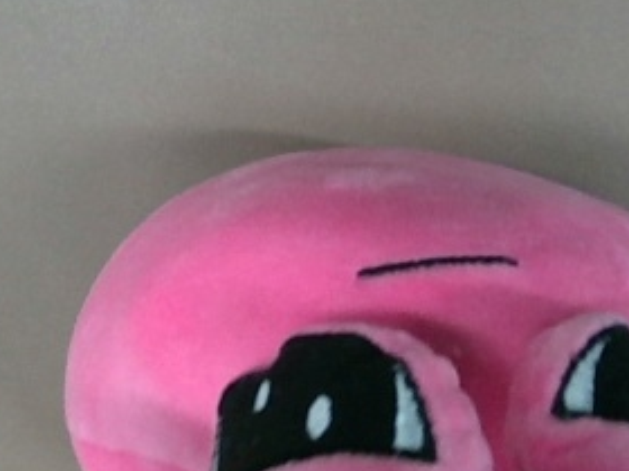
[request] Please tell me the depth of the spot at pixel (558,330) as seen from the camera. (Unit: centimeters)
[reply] Around 17.0 centimeters.
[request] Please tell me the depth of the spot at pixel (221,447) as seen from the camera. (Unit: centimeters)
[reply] Around 16.7 centimeters.
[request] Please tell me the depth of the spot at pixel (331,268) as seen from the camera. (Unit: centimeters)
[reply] Around 19.2 centimeters.
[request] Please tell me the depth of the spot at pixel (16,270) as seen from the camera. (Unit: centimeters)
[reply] Around 31.6 centimeters.
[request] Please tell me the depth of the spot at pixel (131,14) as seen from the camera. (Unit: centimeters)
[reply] Around 29.8 centimeters.
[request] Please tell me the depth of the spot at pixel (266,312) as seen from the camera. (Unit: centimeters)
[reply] Around 19.4 centimeters.
